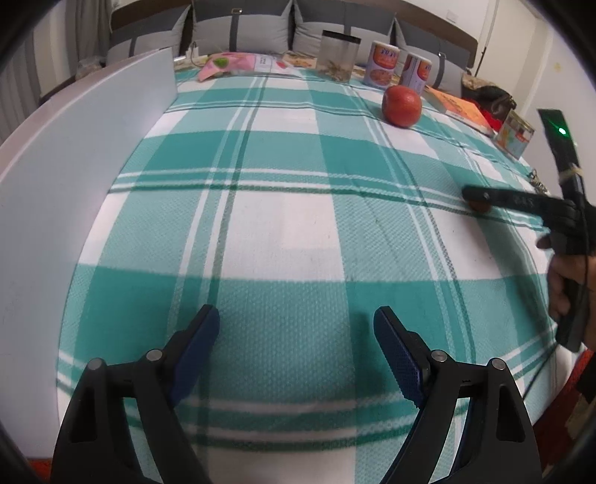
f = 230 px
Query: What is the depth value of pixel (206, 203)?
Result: Roughly 16.5 centimeters.
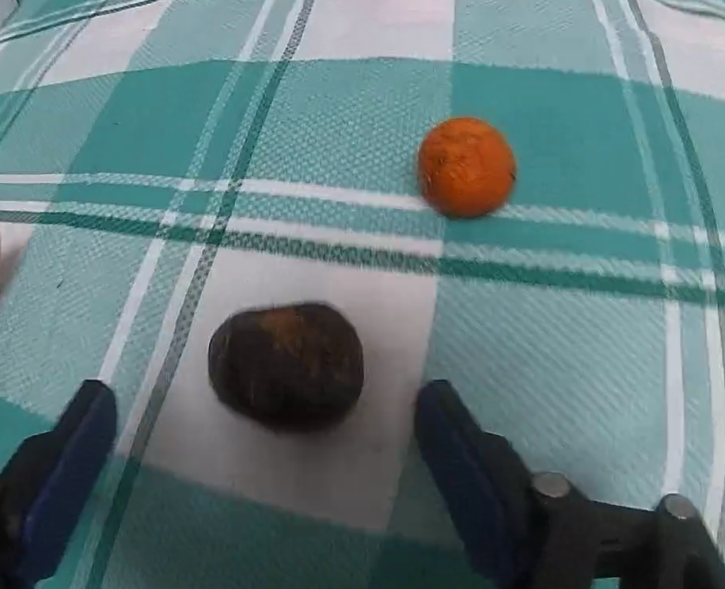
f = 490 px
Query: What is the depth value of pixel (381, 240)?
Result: Roughly 15.5 centimeters.
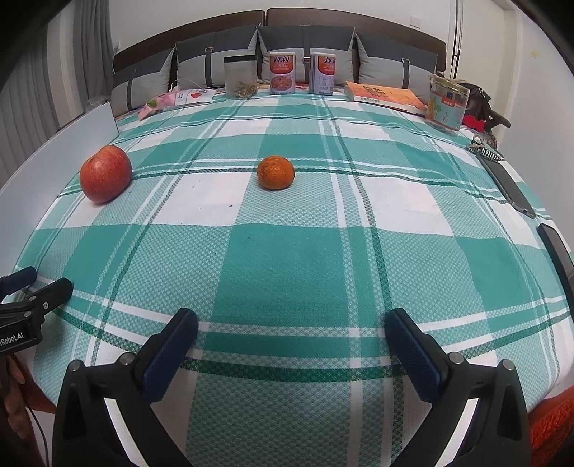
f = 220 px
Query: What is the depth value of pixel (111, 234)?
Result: Roughly 15.1 centimeters.
